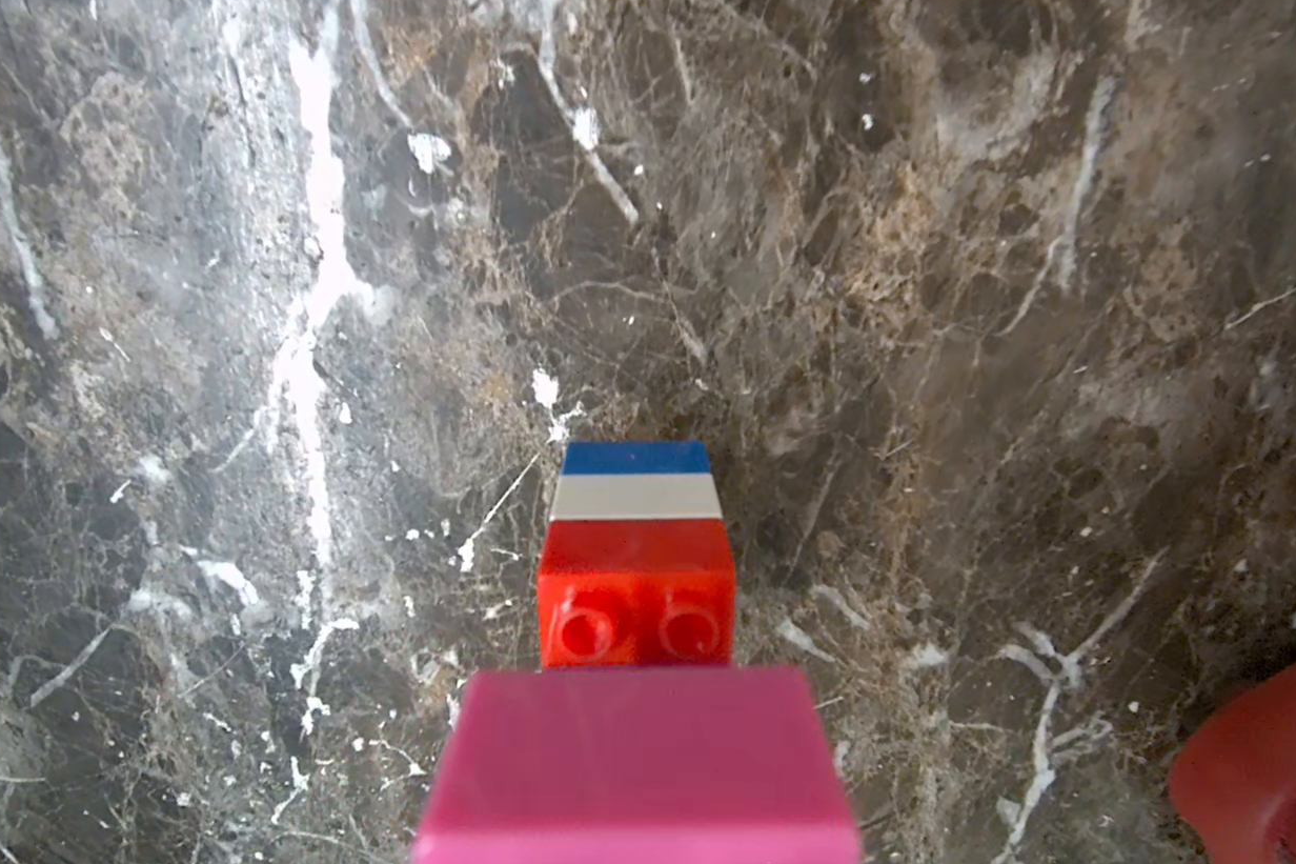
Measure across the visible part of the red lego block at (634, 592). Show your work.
Real size ≈ 3.1 cm
Edge pixels: (539, 594), (735, 590)
Size in pixels = sqrt((735 - 539)^2 + (594 - 590)^2) = 196 px
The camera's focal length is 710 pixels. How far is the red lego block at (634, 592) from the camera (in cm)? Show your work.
Distance = focal length * real size / size in pixels = 710 * 3.1 / 196 = 11.2 cm
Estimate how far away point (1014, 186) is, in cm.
18.2
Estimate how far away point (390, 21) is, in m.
0.17
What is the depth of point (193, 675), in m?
0.23
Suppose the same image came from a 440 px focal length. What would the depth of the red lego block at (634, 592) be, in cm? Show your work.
Distance = focal length * real size / size in pixels = 440 * 3.1 / 196 = 7.0 cm
